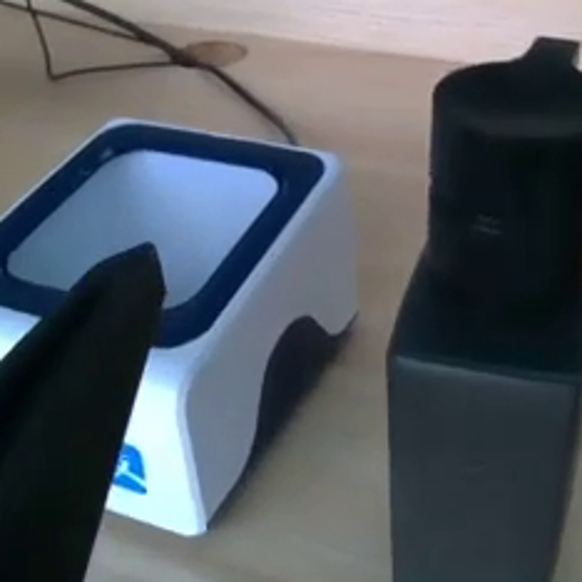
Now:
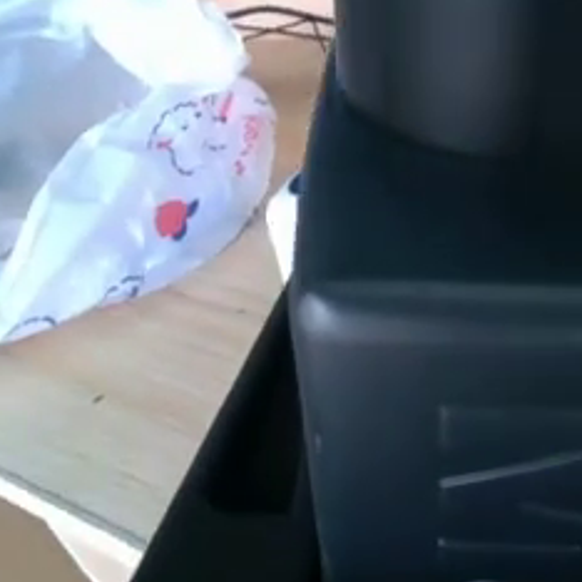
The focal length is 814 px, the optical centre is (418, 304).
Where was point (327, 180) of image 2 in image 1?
on the gripper
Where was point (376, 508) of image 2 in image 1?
on the gripper
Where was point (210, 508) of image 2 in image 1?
on the gripper
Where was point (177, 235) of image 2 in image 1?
out of view
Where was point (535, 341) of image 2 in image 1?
on the gripper
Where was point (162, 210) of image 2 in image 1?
out of view
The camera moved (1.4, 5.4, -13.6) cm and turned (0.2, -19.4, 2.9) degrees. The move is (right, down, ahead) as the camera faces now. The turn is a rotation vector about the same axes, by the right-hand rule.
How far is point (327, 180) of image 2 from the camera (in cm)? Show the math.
In image 1: it moves with the camera, so can't triangulate
Depth ≈ 6.2 cm
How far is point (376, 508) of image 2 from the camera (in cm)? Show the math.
In image 1: it moves with the camera, so can't triangulate
Depth ≈ 6.4 cm
